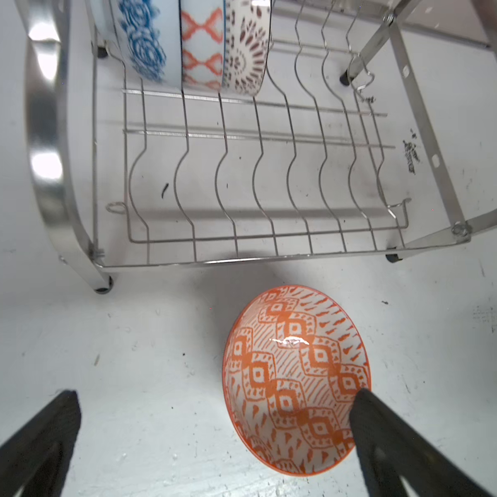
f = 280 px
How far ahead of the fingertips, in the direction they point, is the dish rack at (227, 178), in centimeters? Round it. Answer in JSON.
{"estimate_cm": 22}
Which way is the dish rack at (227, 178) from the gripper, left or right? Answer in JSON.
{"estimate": "right"}
